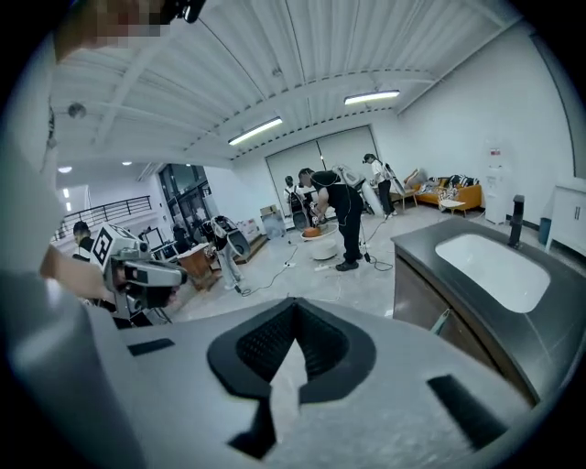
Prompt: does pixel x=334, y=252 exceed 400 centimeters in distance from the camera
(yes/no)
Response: No.

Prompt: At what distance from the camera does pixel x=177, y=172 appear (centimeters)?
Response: 542.0

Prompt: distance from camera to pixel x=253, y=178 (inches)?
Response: 177.0

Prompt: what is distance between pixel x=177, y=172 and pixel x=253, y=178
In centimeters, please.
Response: 459.3

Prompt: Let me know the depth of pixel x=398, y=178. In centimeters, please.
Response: 348.3

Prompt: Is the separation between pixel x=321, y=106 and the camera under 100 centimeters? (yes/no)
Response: No.

